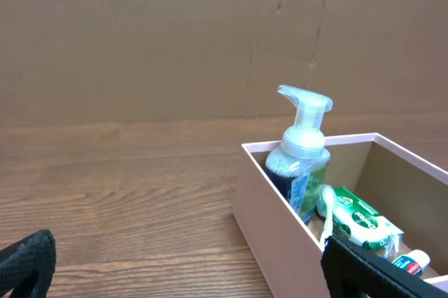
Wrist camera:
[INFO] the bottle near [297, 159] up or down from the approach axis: down
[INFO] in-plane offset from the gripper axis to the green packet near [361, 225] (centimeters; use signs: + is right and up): (19, -14)
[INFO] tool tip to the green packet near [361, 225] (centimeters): 29
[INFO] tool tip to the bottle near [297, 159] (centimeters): 21
